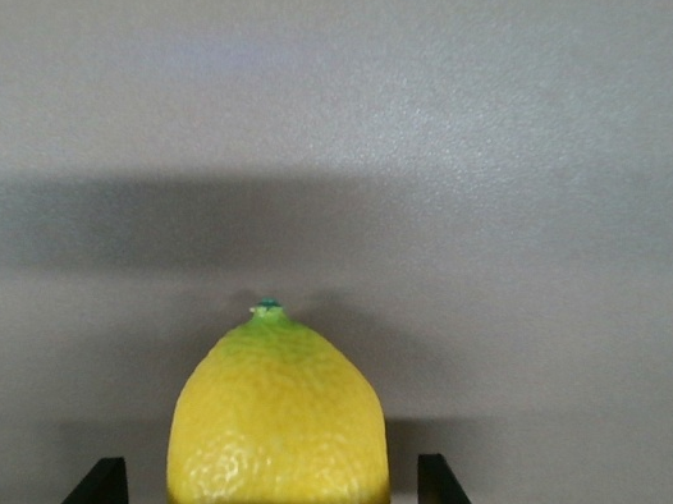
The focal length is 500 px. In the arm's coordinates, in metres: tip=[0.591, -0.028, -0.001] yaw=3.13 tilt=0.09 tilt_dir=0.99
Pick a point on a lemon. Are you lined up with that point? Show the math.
Lemon: pixel (279, 500)
Spot straight below the gripper: (274, 453)
Gap right in the image ≈ 0.008 m
Gap up in the image ≈ 0.023 m, ignoring height (the point only appears below the landing spot because of the viewpoint)
Image right, in the arm's axes = (cos(yaw), sin(yaw)) = (cos(3.13), sin(3.13)) = (-1.000, 0.012)
Image up, in the arm's axes = (-sin(yaw), cos(yaw)) = (-0.012, -1.000)
Move = gap right × image right + gap up × image up = 0.008 × (-1.000, 0.012) + 0.023 × (-0.012, -1.000) = (-0.008, -0.023) m
New position = tip + move = (0.591, -0.028) + (-0.008, -0.023) = (0.583, -0.051) m
Distance to move = √((-0.008)² + (-0.023)²) = 0.024 m
Lined up (within 0.02 m)? 0.024 ≥ 0.02, so no
